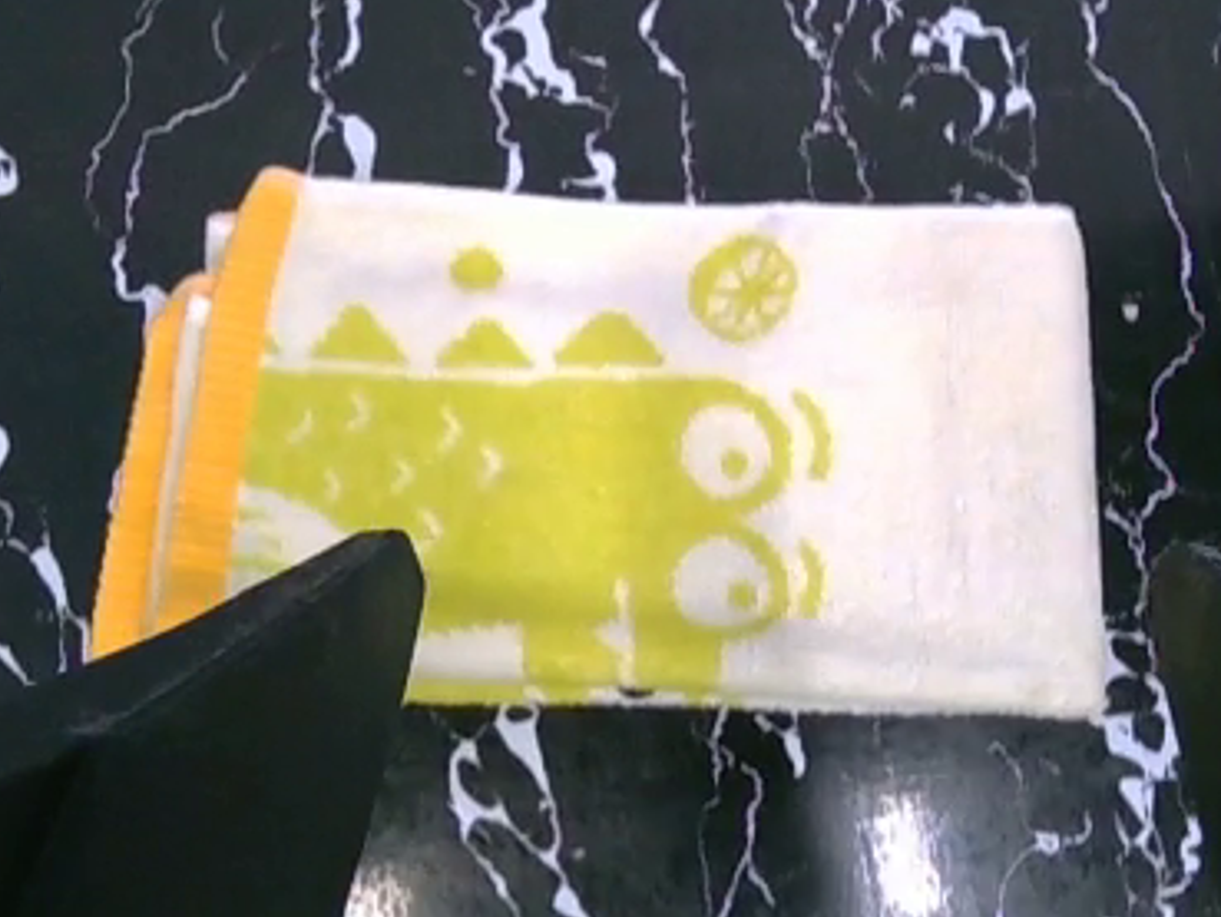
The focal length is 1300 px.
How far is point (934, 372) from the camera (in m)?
0.350
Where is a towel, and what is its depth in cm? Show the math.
Pixel: (762, 455)
Opposite edges: (132, 427), (1094, 469)
Span in the image = √((1094 − 132)² + (469 − 427)²) = 963 px
Physical span ≈ 25.0 cm
Depth = focal length × physical span / span in the image = 1300 × 25.0 / 963 = 33.7 cm
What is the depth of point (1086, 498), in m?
0.344
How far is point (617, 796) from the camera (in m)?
0.324
